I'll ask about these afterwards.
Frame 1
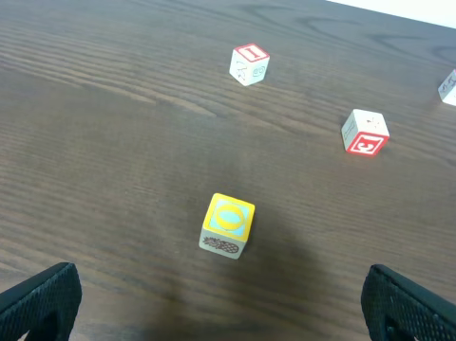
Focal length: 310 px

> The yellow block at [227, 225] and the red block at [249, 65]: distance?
Approx. 19.3 cm.
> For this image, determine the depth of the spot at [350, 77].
Approx. 38.9 cm.
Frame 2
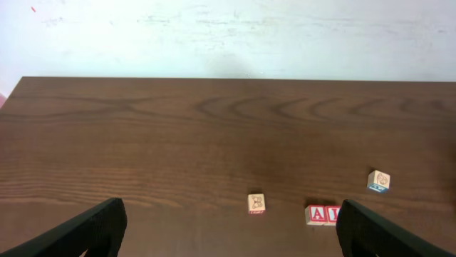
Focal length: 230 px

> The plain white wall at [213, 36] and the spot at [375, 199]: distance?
Approx. 52.3 cm.
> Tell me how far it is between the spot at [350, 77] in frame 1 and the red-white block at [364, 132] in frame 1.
Approx. 13.5 cm.
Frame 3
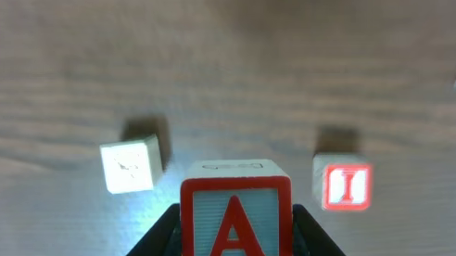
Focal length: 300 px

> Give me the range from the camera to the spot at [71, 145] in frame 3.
Approx. 22.8 cm.
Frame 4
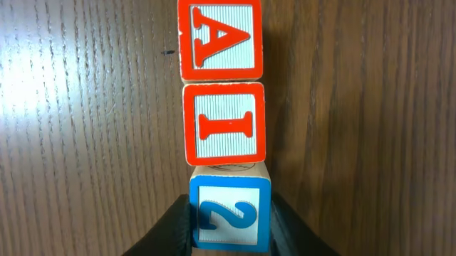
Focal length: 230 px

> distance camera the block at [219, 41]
Approx. 7.8 cm.
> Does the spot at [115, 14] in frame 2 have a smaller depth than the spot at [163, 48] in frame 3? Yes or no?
No.
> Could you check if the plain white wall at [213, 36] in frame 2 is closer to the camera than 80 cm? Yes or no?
Yes.
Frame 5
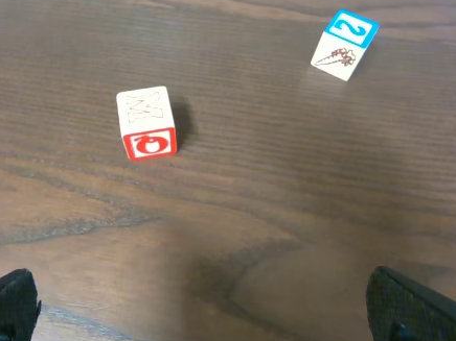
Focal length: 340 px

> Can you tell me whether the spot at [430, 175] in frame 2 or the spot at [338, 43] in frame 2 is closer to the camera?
The spot at [430, 175] in frame 2.
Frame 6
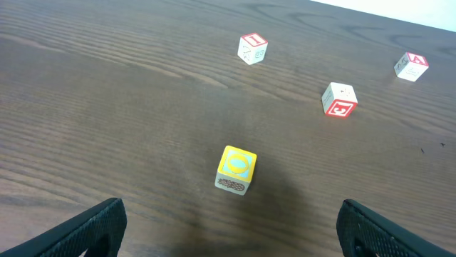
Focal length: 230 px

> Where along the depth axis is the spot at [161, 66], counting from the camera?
Approx. 31.6 cm.
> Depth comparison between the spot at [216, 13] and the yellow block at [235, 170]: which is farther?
The spot at [216, 13].
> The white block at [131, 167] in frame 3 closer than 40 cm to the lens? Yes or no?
Yes.
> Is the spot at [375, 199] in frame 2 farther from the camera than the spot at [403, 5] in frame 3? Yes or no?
Yes.
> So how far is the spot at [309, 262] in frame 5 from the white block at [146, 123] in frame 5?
Approx. 11.7 cm.
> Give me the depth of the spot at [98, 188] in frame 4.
Approx. 10.9 cm.
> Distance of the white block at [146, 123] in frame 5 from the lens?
Approx. 18.5 cm.
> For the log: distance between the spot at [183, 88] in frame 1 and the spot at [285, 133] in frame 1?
Approx. 11.7 cm.
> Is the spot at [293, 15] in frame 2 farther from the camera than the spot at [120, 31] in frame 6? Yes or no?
Yes.
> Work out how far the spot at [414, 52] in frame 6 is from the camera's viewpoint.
Approx. 43.9 cm.
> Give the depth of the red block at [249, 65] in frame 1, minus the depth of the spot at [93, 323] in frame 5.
16.1 cm.
